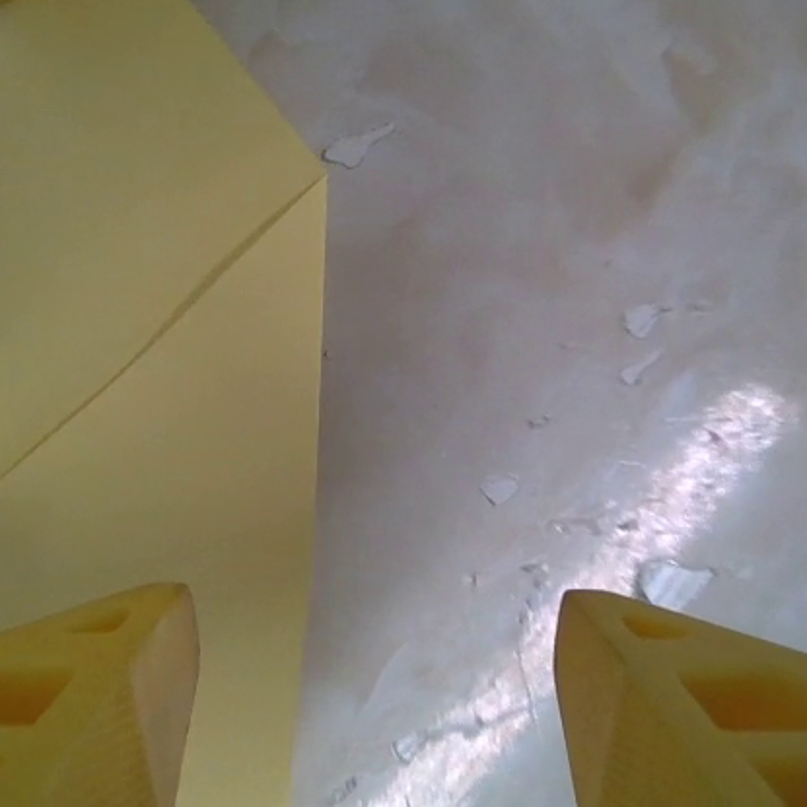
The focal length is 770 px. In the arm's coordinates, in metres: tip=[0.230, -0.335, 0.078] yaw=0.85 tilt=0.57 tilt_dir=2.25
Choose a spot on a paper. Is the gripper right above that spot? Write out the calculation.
Paper: at (4, 193)
Spot straight below the gripper: (341, 547)
Offset right in the image ~ -0.056 m
Offset up in the image ~ 0.061 m
Image right, in the arm's axes = (cos(yaw), sin(yaw)) = (cos(0.85), sin(0.85)) = (0.660, 0.751)
Image up, in the arm's axes = (-sin(yaw), cos(yaw)) = (-0.751, 0.660)
Move = offset right * image right + offset up * image up = -0.056 * (0.660, 0.751) + 0.061 * (-0.751, 0.660) = (-0.083, -0.002) m
Goal = tip + move = (0.230, -0.335) + (-0.083, -0.002) = (0.147, -0.337) m
Distance to move = sqrt((-0.083)**2 + (-0.002)**2) = 0.083 m
Lined up (within 0.02 m)? 0.083 >= 0.02, so no
